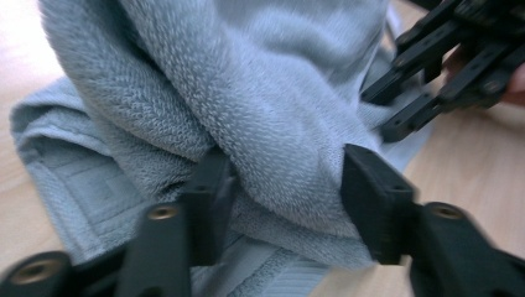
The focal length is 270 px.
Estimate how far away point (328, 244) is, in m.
0.117
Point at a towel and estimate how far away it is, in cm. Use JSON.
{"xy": [279, 124], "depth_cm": 8.8}
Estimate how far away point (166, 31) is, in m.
0.073
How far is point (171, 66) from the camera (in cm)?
7.7
